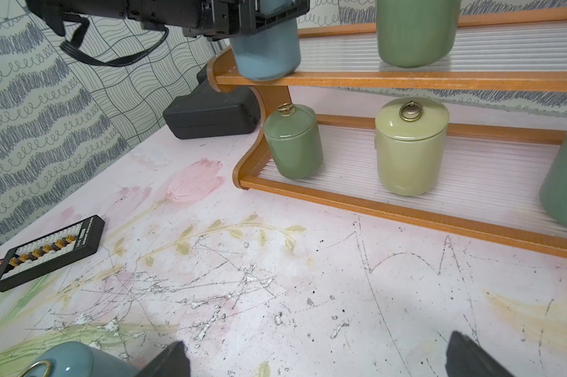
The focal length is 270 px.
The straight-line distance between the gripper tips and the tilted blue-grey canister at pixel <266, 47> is 11 in.
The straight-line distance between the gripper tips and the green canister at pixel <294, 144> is 11 in.
